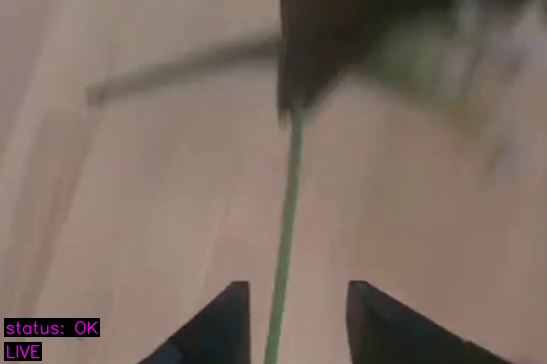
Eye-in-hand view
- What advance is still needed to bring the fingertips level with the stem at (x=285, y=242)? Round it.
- Around 19 centimeters.
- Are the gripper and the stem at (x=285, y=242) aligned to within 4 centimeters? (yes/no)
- No.
